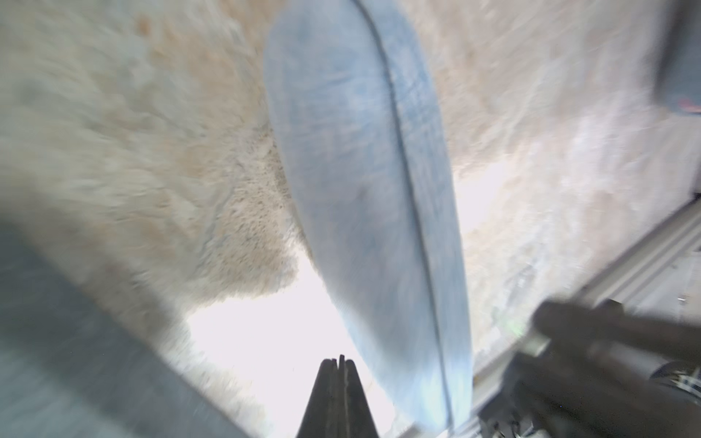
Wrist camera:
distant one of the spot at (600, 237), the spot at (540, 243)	the spot at (600, 237)
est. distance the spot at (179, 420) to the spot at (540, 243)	25.3 cm
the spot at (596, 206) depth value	20.6 cm
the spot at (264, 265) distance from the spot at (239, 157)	4.4 cm
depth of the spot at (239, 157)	9.2 cm
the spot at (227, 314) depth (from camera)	10.9 cm
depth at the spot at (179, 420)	11.0 cm
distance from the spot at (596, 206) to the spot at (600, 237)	4.2 cm
